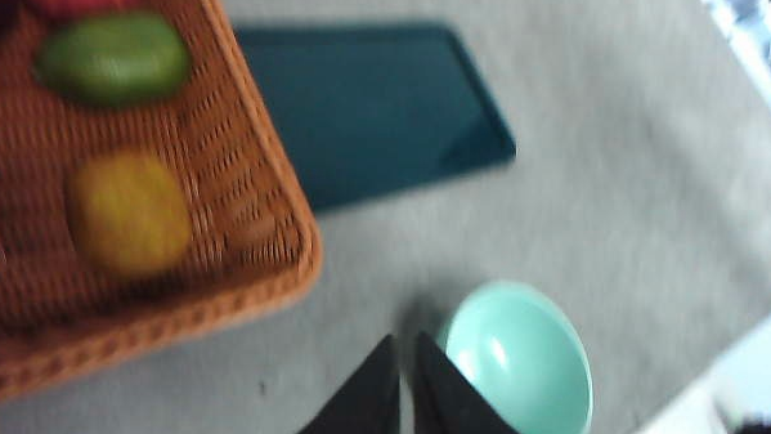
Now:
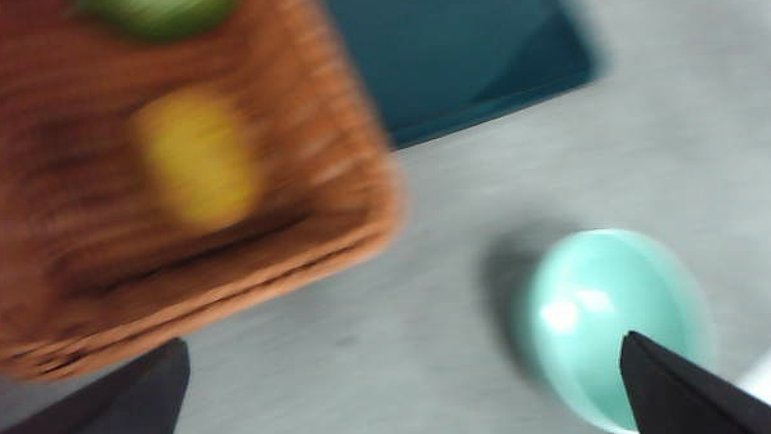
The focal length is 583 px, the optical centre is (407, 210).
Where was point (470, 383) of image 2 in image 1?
hidden
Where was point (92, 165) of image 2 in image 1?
[29, 215]
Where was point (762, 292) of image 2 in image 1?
[655, 357]
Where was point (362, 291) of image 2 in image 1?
[283, 344]
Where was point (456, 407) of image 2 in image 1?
out of view
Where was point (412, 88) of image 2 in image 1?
[339, 160]
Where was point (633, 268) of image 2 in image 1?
[535, 327]
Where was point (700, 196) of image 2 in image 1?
[598, 268]
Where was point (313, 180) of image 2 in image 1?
[242, 237]
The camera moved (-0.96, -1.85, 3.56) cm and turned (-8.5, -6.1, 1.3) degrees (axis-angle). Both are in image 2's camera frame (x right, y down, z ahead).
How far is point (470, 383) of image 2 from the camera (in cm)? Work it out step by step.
In image 1: hidden, so can't triangulate
Depth: about 35.6 cm
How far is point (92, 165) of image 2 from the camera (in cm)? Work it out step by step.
In image 1: (29, 215)
Lens distortion: small
Corrected for the turn = (29, 215) rotated by (8.5, 6.1, -1.3) degrees = (108, 138)
Disparity in y = 138 - 165 = -27 px
Pixels from centre = 138 - 210 = -72 px
Depth = (focal length * move down - pixels from centre * move ahead) / disparity = (583 * (-1.85) - (-72) * 3.56) / (-27) = (-1078.55 - (-256.32)) / (-27) = -822.23 / (-27) = 30.5 cm
